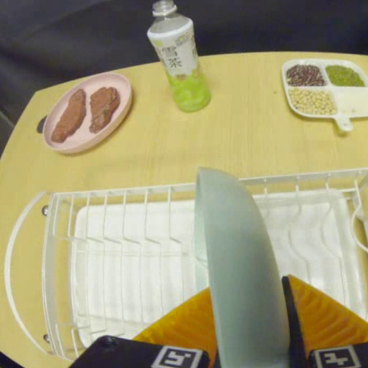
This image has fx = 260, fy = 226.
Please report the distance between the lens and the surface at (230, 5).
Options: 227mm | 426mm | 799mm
426mm
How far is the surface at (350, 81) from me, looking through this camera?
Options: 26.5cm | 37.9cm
37.9cm
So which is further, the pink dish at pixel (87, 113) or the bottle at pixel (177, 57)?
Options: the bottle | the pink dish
the pink dish
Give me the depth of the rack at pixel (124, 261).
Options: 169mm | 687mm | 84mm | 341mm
341mm
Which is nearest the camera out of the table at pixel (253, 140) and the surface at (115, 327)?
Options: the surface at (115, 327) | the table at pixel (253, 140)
the surface at (115, 327)
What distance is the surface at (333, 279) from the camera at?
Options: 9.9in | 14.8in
9.9in
